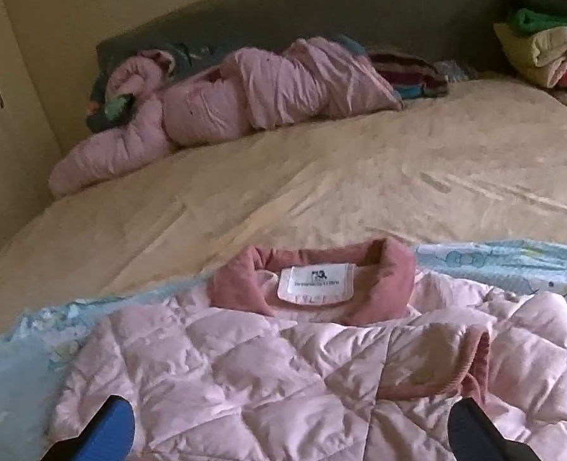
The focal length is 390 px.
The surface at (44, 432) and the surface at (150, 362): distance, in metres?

~0.214 m

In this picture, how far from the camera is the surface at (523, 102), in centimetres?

~102.7 cm

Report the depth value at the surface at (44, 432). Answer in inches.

~14.7 in

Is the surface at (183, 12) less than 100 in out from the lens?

Yes

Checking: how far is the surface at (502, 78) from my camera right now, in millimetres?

~1353 mm

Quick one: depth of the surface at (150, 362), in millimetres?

~343 mm

